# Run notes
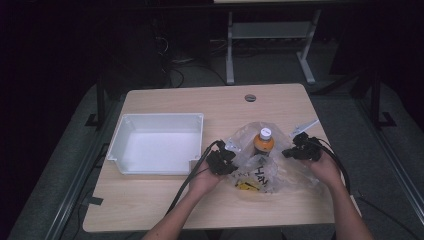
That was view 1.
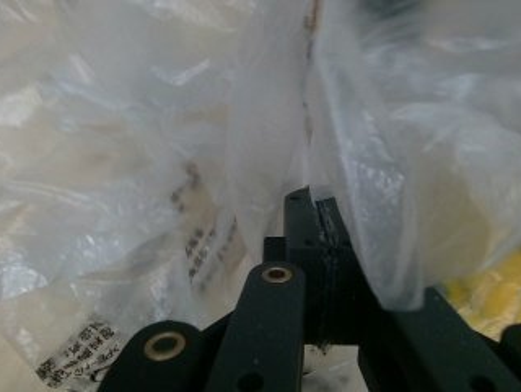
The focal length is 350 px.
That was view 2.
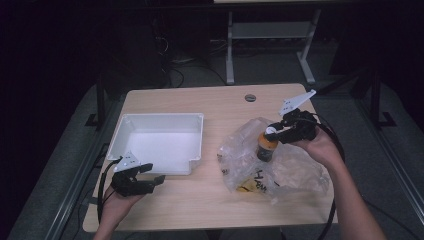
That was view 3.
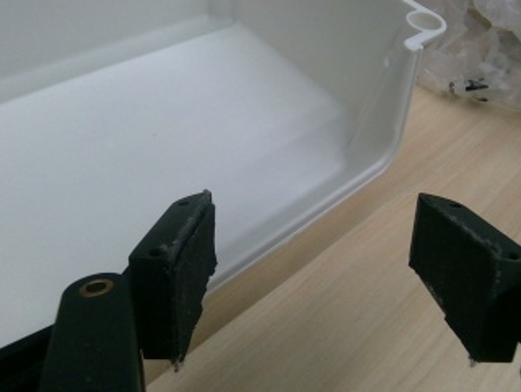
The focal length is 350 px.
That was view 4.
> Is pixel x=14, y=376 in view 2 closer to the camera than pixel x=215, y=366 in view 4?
yes
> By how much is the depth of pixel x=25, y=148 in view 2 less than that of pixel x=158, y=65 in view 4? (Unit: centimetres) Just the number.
10.9
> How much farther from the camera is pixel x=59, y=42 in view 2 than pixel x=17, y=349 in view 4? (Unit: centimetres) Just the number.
10.3
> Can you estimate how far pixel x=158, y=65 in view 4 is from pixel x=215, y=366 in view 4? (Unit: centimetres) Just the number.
20.2
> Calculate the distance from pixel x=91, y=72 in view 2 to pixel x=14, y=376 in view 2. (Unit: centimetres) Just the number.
11.8
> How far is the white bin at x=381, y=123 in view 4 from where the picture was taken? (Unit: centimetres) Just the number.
17.4
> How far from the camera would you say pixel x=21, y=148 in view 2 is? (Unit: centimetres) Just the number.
14.7
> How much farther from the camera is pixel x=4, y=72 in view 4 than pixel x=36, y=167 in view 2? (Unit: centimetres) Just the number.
9.5
